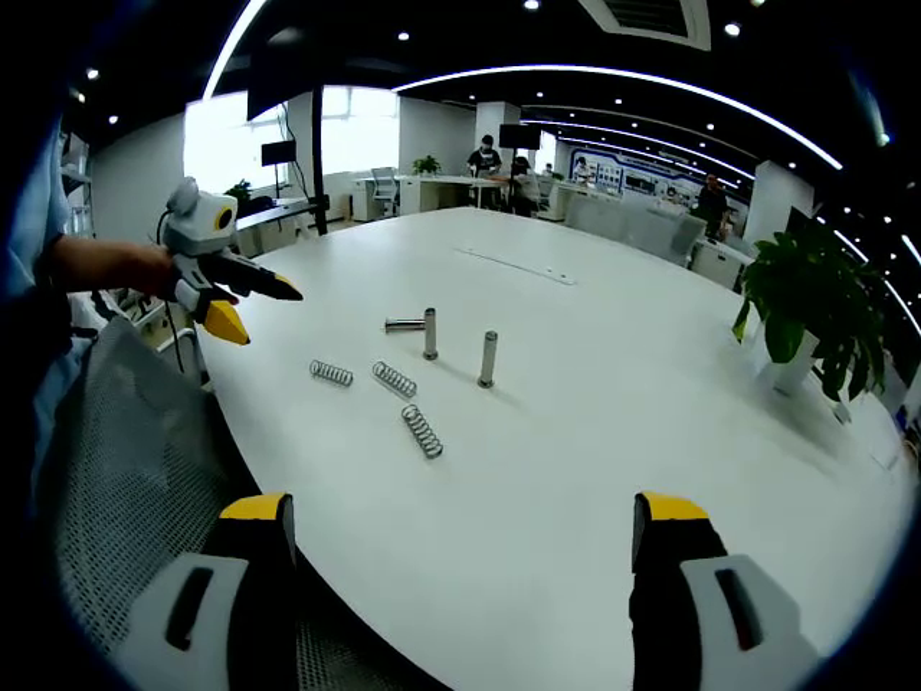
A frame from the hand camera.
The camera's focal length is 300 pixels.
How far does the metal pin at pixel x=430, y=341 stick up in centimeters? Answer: about 5 centimeters
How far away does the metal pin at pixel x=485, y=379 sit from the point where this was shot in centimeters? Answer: about 30 centimeters
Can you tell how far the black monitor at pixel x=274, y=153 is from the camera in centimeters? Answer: about 281 centimeters
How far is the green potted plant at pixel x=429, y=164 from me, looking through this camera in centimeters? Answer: about 375 centimeters
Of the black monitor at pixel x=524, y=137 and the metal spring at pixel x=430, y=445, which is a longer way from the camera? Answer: the black monitor
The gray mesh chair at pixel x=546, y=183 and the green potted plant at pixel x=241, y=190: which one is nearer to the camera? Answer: the green potted plant
